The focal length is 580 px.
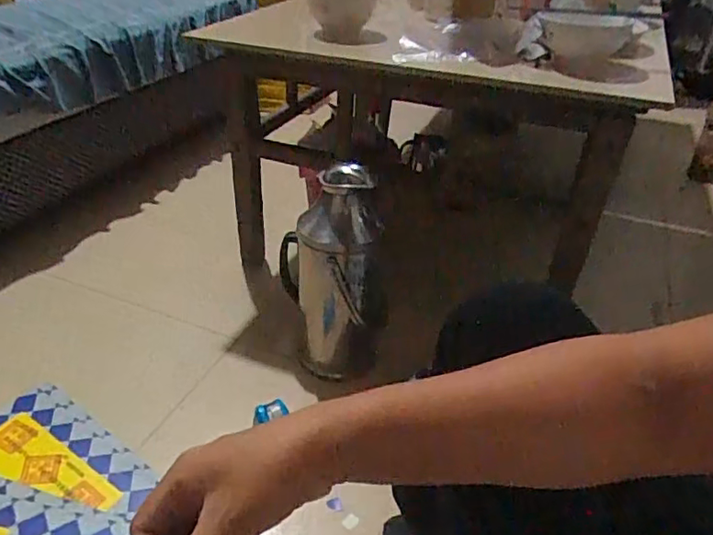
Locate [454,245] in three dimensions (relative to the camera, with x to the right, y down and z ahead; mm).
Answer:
(170, -37, 1009)

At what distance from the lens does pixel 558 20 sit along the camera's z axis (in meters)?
0.922

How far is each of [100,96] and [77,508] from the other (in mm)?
1056

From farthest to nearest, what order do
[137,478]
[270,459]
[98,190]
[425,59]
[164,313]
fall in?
[98,190] > [164,313] > [425,59] > [137,478] > [270,459]

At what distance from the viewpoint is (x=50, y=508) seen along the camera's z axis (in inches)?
32.34

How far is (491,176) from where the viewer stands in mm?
933

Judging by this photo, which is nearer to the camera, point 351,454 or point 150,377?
point 351,454

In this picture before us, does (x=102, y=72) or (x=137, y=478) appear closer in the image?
(x=137, y=478)

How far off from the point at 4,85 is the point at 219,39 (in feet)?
1.751

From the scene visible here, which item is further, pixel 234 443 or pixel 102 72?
pixel 102 72

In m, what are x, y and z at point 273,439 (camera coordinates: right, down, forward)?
(-0.048, 0.099, 0.329)

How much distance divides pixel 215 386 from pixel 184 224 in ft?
2.329

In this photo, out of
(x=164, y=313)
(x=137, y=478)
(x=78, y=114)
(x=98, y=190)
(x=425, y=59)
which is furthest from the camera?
(x=98, y=190)

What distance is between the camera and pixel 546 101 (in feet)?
2.816

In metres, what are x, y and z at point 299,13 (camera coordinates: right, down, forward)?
(-0.105, -0.461, 1.044)

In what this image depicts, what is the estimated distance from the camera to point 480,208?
3.200 ft

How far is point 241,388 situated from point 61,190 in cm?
81.2

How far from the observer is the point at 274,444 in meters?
0.326

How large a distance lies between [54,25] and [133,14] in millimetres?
235

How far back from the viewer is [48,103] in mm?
1321

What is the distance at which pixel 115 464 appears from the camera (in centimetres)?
88.5

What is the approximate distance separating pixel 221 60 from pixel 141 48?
24.2cm

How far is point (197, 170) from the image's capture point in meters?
1.799
